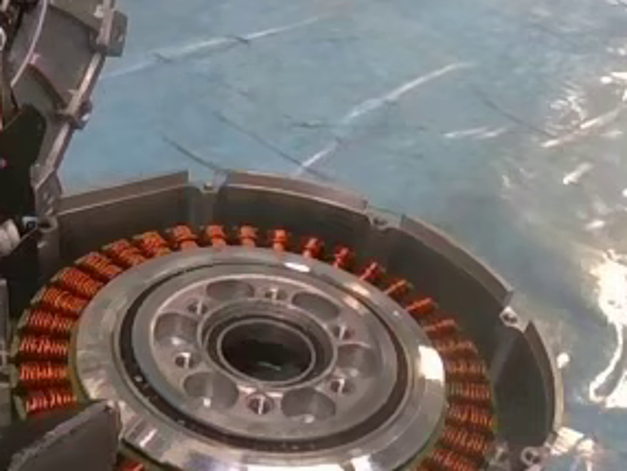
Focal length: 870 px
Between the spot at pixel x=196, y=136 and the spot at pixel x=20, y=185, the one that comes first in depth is the spot at pixel x=20, y=185.
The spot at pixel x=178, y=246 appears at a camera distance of 161 millimeters.
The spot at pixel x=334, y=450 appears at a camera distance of 125 millimeters.
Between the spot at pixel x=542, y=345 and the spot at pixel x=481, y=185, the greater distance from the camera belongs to the spot at pixel x=481, y=185.
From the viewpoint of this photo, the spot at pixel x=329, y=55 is 321 millimeters away.
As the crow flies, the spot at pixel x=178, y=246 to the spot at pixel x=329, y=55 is 176 millimeters.
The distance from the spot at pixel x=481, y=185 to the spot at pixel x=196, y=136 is 85 millimeters.
